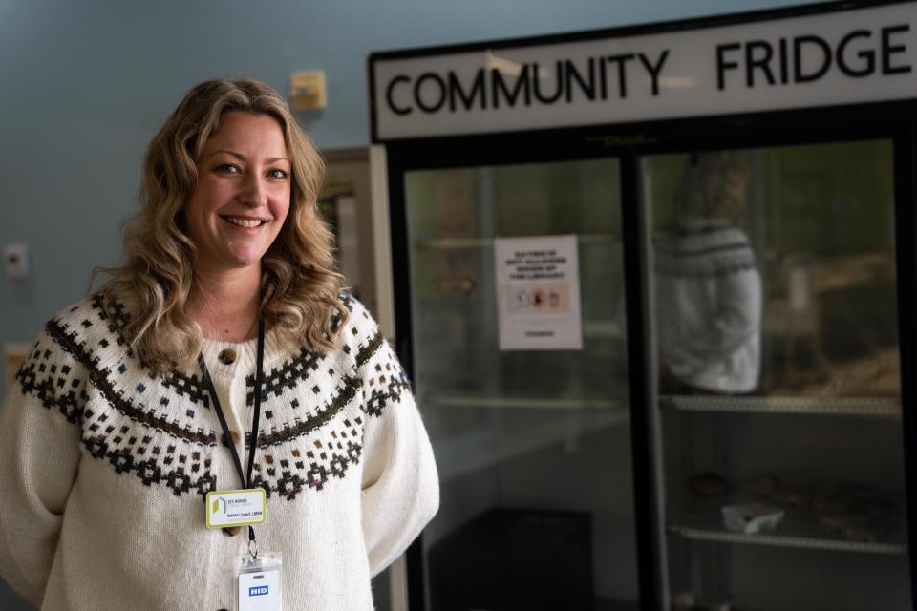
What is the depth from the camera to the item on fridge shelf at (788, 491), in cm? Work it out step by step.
Edge pixels: (756, 484), (811, 501)
Real size across the view ≈ 19.0 cm
Size in pixels = √((811 − 756)² + (501 − 484)²) = 58 px
Focal length ≈ 970 px
Distance = focal length × real size ÷ size in pixels = 970 × 19.0 ÷ 58 = 317.8 cm
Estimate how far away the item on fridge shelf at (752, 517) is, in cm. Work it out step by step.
Edge pixels: (721, 516), (784, 516)
Real size across the view ≈ 19.8 cm
Size in pixels = 784 − 721 = 63 px
Distance = focal length × real size ÷ size in pixels = 970 × 19.8 ÷ 63 = 304.9 cm
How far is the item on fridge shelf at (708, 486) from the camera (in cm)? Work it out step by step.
Edge pixels: (687, 485), (727, 485)
Real size across the view ≈ 13.3 cm
Size in pixels = 727 − 687 = 40 px
Distance = focal length × real size ÷ size in pixels = 970 × 13.3 ÷ 40 = 322.5 cm
